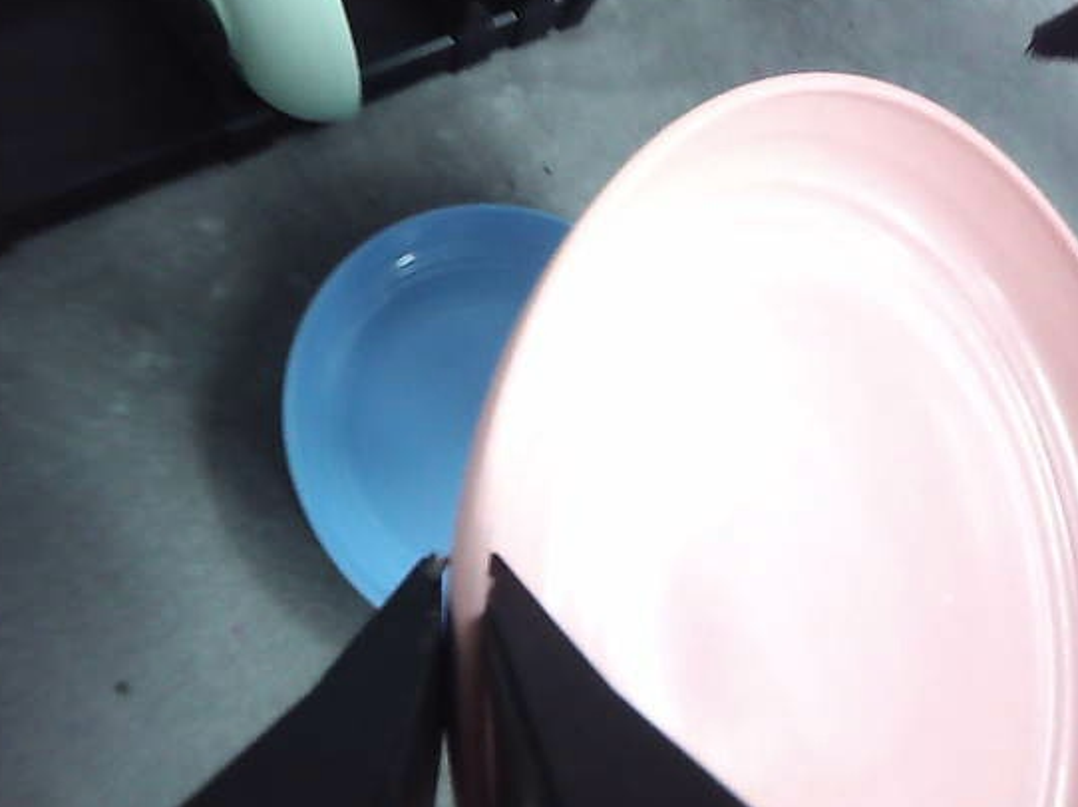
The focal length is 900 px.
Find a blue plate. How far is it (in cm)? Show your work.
Location: (400, 338)
Edge pixels: (330, 555), (459, 207)
Apparent size = √((459 - 330)² + (555 - 207)²) = 371 px
True size ≈ 16.3 cm
Distance from the camera = focal length · true size / apparent size = 900 · 16.3 / 371 = 39.5 cm
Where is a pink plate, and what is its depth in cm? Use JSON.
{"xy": [780, 472], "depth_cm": 19.6}
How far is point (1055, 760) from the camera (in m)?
0.206
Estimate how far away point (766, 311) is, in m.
0.184
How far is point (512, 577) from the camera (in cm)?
11.3
